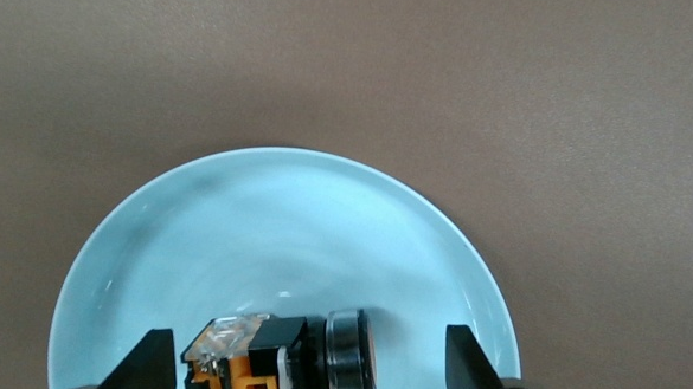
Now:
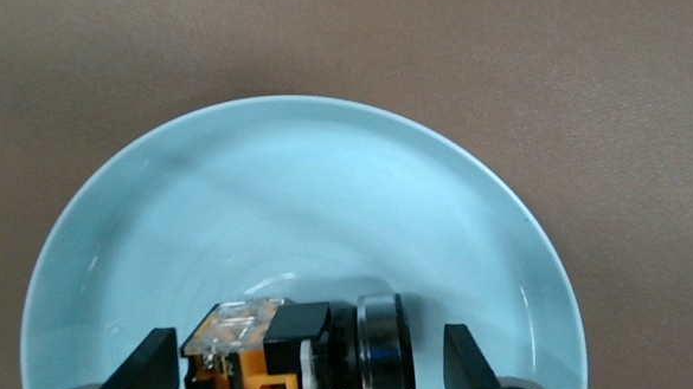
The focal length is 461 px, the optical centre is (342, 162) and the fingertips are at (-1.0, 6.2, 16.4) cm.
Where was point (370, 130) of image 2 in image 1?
[339, 173]
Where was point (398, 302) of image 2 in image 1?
[361, 316]
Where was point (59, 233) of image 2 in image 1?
[82, 261]
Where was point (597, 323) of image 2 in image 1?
[535, 331]
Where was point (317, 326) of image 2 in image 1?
[293, 336]
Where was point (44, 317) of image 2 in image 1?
[68, 331]
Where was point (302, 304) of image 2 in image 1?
[283, 318]
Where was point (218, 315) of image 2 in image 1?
[213, 328]
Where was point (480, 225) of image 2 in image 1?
[431, 251]
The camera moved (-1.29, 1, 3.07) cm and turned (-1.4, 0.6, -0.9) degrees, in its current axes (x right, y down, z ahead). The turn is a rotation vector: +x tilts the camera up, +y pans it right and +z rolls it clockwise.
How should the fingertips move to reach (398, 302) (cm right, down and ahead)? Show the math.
Same point in image 1: (361, 316)
Lens distortion: small
Corrected for the turn = (361, 316) rotated by (1.4, -0.6, 0.9) degrees = (354, 304)
Shift in x = 354 − 398 = -44 px
Pixels from centre = 354 − 342 = 12 px
Depth = (focal length × move right − pixels from centre × move ahead) / shift = (461 × (-1.29) − 12 × 3.07) / (-44) = (-594.69 − 36.84) / (-44) = -631.53 / (-44) = 14.4 cm
Right of the camera = (x − centre x) × depth / focal length = (398 − 342) × 14.4 / 461 = 1.7 cm
Down from the camera = (y − centre y) × depth / focal length = (302 − 162) × 14.4 / 461 = 4.4 cm
Offset = (right, down, depth) − fingertips = (1.7, 4.4, 14.4) − (-1.0, 6.2, 16.4) = (2.7, -1.8, -2.0) cm
Between the fingers? no
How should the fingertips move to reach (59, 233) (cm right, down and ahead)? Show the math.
Same point in image 1: (82, 261)
Lens distortion: small
Corrected for the turn = (82, 261) rotated by (1.4, -0.6, 0.9) degrees = (75, 246)
Shift in x = 75 − 59 = 16 px
Pixels from centre = 75 − 342 = -267 px
Depth = (focal length × move right − pixels from centre × move ahead) / shift = (461 × (-1.29) − (-267) × 3.07) / 16 = (-594.69 − (-819.69)) / 16 = 225 / 16 = 14.1 cm
Right of the camera = (x − centre x) × depth / focal length = (59 − 342) × 14.1 / 461 = -8.7 cm
Down from the camera = (y − centre y) × depth / focal length = (233 − 162) × 14.1 / 461 = 2.2 cm
Offset = (right, down, depth) − fingertips = (-8.7, 2.2, 14.1) − (-1.0, 6.2, 16.4) = (-7.7, -4.0, -2.3) cm
Between the fingers? no
